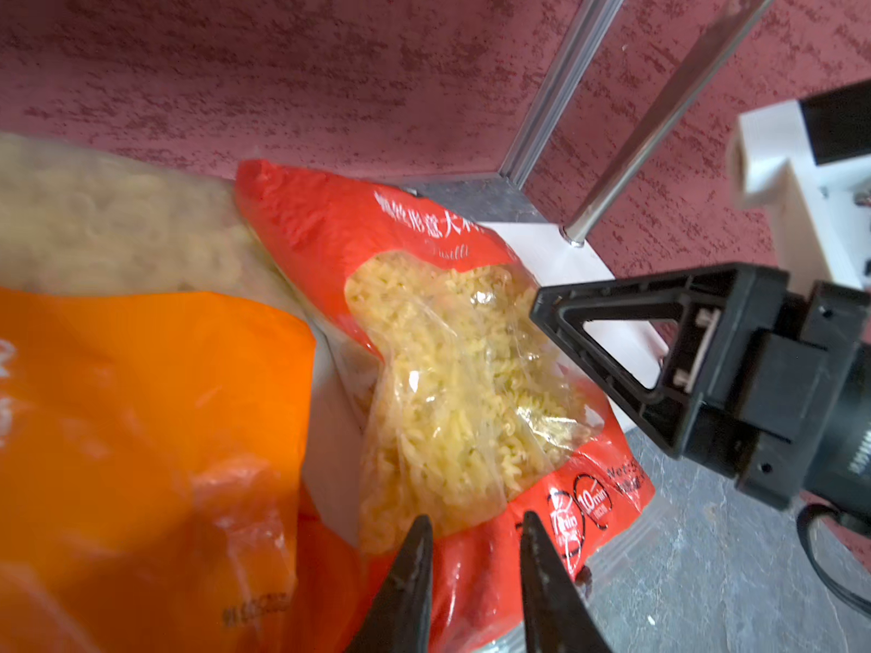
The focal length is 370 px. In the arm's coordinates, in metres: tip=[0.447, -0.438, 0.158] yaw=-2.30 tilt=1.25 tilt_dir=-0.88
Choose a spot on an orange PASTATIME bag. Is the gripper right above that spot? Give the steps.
Orange PASTATIME bag: at (134, 406)
Where the gripper would land: (451, 553)
Error right in the image ≈ -0.091 m
Error up in the image ≈ 0.026 m
Image right, in the arm's axes = (cos(yaw), sin(yaw)) = (cos(-2.30), sin(-2.30)) = (-0.666, -0.746)
Image up, in the arm's axes = (-sin(yaw), cos(yaw)) = (0.746, -0.666)
Move = error right * image right + error up * image up = -0.091 * (-0.666, -0.746) + 0.026 * (0.746, -0.666) = (0.080, 0.051) m
Target = tip + move = (0.447, -0.438) + (0.080, 0.051) = (0.527, -0.387) m
Distance to move = sqrt(0.080^2 + 0.051^2) = 0.095 m
Lined up (within 0.02 m)? 0.095 >= 0.02, so no
